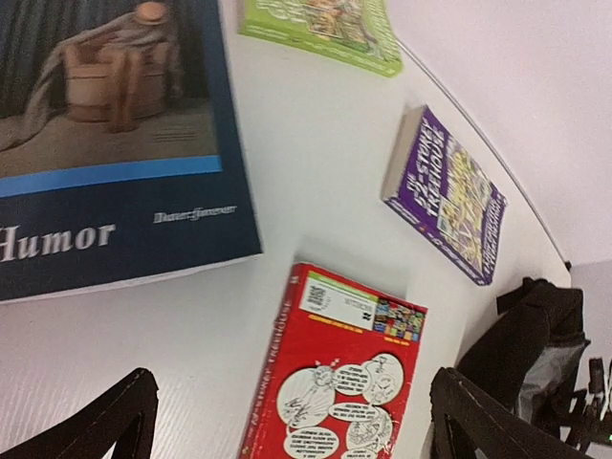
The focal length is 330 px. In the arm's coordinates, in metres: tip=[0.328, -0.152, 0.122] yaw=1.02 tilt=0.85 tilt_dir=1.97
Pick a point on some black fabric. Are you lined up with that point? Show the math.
Black fabric: at (48, 19)
Spot straight below the gripper: (193, 338)
Error right in the picture ≈ -0.134 m
Error up in the picture ≈ 0.192 m
Picture right, in the arm's axes = (cos(yaw), sin(yaw)) = (cos(1.02), sin(1.02)) = (0.523, 0.852)
Picture up, in the arm's axes = (-sin(yaw), cos(yaw)) = (-0.852, 0.523)
Move = error right × picture right + error up × picture up = -0.134 × (0.523, 0.852) + 0.192 × (-0.852, 0.523) = (-0.234, -0.014) m
Goal = tip + move = (0.328, -0.152) + (-0.234, -0.014) = (0.094, -0.166) m
Distance to move = √((-0.234)² + (-0.014)²) = 0.234 m
Lined up (within 0.02 m)? 0.234 ≥ 0.02, so no
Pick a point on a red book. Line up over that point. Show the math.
Red book: at (335, 387)
Spot straight below the gripper: (193, 338)
Error right in the picture ≈ 0.098 m
Error up in the picture ≈ -0.041 m
Picture right, in the arm's axes = (cos(yaw), sin(yaw)) = (cos(1.02), sin(1.02)) = (0.523, 0.852)
Picture up, in the arm's axes = (-sin(yaw), cos(yaw)) = (-0.852, 0.523)
Move = error right × picture right + error up × picture up = 0.098 × (0.523, 0.852) + (-0.041) × (-0.852, 0.523) = (0.086, 0.062) m
Goal = tip + move = (0.328, -0.152) + (0.086, 0.062) = (0.414, -0.090) m
Distance to move = √(0.086² + 0.062²) = 0.106 m
Lined up to begin with (within 0.02 m)? 0.106 ≥ 0.02, so no
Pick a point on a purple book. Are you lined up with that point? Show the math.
Purple book: at (436, 186)
Spot straight below the gripper: (193, 338)
Error right in the picture ≈ 0.233 m
Error up in the picture ≈ 0.136 m
Picture right, in the arm's axes = (cos(yaw), sin(yaw)) = (cos(1.02), sin(1.02)) = (0.523, 0.852)
Picture up, in the arm's axes = (-sin(yaw), cos(yaw)) = (-0.852, 0.523)
Move = error right × picture right + error up × picture up = 0.233 × (0.523, 0.852) + 0.136 × (-0.852, 0.523) = (0.006, 0.270) m
Goal = tip + move = (0.328, -0.152) + (0.006, 0.270) = (0.334, 0.118) m
Distance to move = √(0.006² + 0.270²) = 0.270 m
Lined up (within 0.02 m)? 0.270 ≥ 0.02, so no
